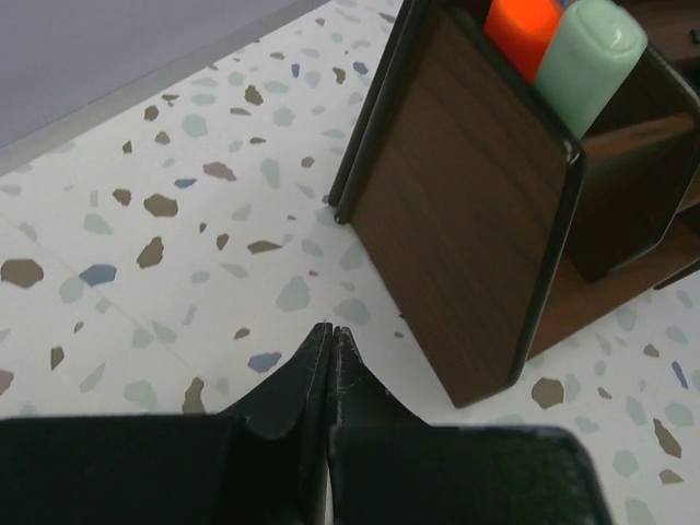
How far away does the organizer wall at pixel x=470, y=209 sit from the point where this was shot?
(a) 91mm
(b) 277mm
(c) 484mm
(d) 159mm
d
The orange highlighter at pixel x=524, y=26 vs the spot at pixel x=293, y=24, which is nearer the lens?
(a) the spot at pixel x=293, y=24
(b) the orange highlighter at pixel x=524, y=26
b
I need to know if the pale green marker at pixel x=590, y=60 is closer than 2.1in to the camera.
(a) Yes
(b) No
b
